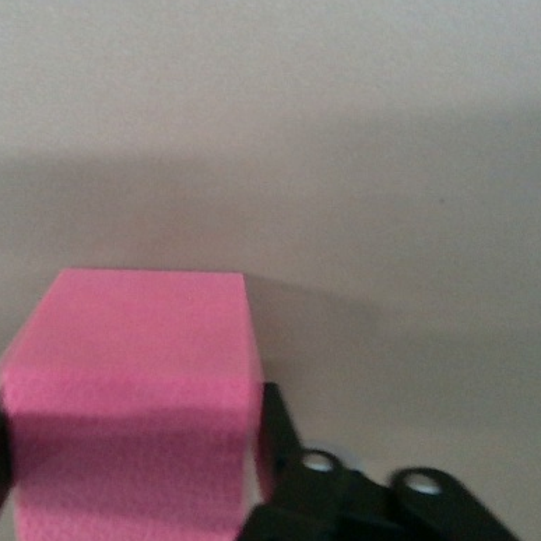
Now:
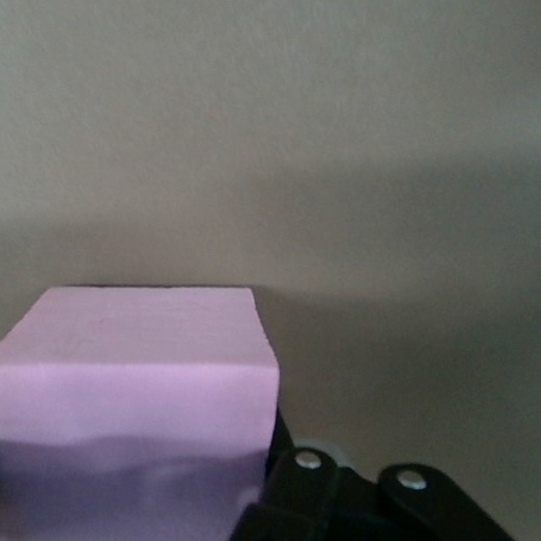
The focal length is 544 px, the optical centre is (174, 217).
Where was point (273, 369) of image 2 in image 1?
moved
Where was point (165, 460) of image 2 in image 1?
out of view
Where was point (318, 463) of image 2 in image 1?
on the gripper
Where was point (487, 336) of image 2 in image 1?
out of view
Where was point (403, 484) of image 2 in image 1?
on the gripper
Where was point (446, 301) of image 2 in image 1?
out of view
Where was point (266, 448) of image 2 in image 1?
on the gripper
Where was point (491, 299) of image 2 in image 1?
out of view
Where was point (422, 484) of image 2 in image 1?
on the gripper
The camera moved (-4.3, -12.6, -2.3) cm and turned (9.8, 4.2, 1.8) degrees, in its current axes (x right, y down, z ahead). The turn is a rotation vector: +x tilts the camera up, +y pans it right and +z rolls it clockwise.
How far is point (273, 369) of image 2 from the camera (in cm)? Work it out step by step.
In image 1: it moved, so can't triangulate
Depth by eye: about 11.5 cm
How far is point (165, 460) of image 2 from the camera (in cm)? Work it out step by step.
In image 1: out of view, so can't triangulate
Depth by eye: about 12.1 cm
